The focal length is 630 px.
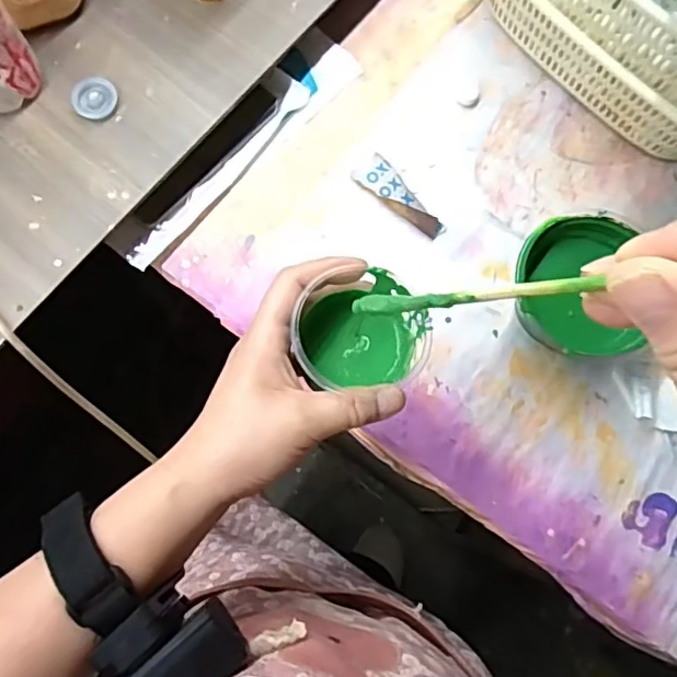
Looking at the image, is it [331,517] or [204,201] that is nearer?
[204,201]

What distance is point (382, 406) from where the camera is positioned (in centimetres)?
29.9

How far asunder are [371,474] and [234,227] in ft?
2.360

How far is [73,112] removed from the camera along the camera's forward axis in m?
0.486

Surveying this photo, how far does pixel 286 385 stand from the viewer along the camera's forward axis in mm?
294

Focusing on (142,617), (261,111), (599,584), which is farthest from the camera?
(261,111)

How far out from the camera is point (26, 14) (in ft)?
1.533

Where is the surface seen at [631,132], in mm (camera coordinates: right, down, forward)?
(255, -181, 562)

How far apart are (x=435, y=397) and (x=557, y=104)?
299 millimetres

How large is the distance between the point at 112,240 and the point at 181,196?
7.0 centimetres

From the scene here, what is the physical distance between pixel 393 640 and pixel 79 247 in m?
0.344

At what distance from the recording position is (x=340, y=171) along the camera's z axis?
55.4 cm

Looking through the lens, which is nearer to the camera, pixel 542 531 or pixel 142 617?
pixel 142 617

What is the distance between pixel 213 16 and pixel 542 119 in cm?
30.7

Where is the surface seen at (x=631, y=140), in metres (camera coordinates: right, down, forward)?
(0.257, -0.175, 0.567)

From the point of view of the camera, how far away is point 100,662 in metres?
0.261

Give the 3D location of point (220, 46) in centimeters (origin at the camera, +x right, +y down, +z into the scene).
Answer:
(-9.9, -24.3, 51.6)

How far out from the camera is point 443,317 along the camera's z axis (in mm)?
533

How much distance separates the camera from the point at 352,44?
58.9 centimetres

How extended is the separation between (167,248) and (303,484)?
746 mm

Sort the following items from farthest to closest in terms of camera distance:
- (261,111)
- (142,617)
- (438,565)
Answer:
(438,565) → (261,111) → (142,617)

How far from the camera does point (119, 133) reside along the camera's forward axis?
0.487 m
